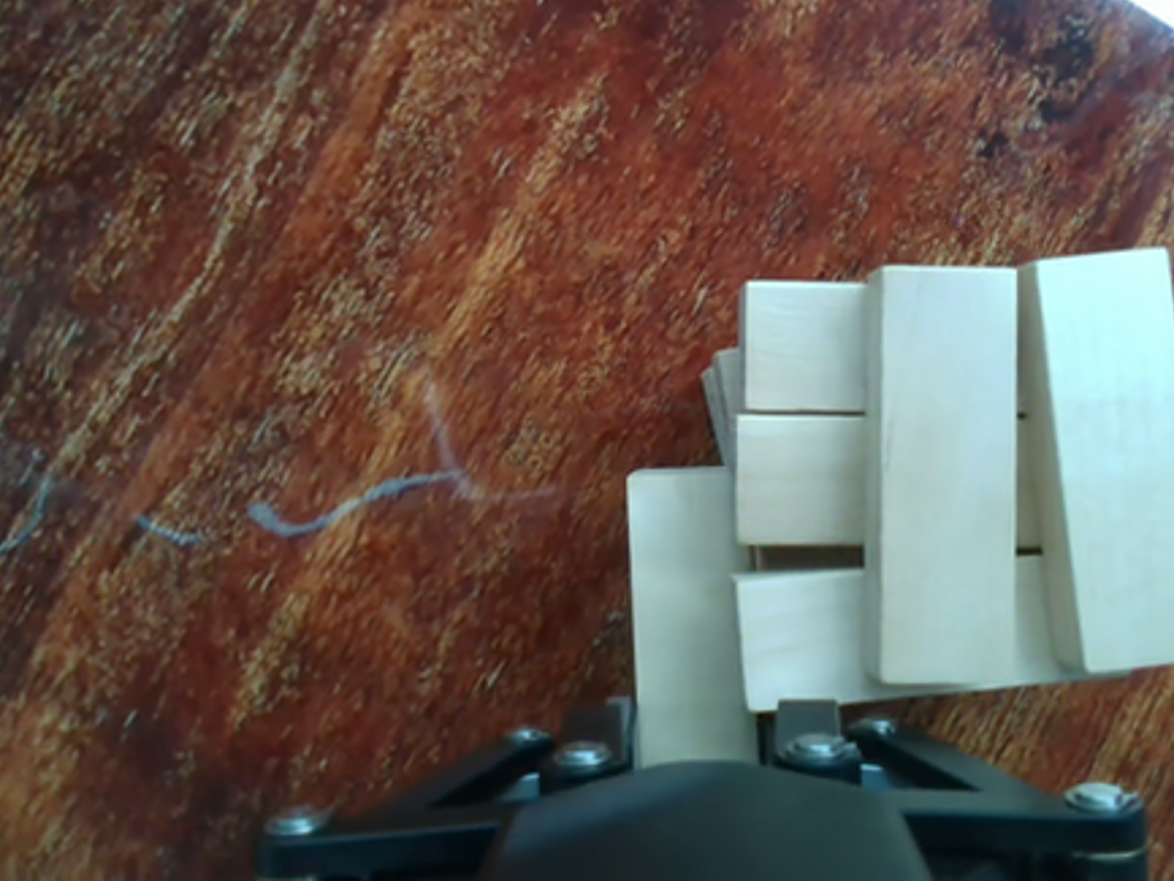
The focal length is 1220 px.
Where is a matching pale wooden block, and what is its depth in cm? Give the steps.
Location: (1102, 361)
Edge pixels: (1085, 255), (1134, 664)
Size in the image = sqrt((1134 - 1085)**2 + (664 - 255)**2) = 412 px
Real size ~ 7.5 cm
Distance from the camera = focal length * real size / size in the image = 1220 * 7.5 / 412 = 22.2 cm
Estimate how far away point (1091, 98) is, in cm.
33.4
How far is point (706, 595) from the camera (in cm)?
24.9
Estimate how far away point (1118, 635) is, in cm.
22.2
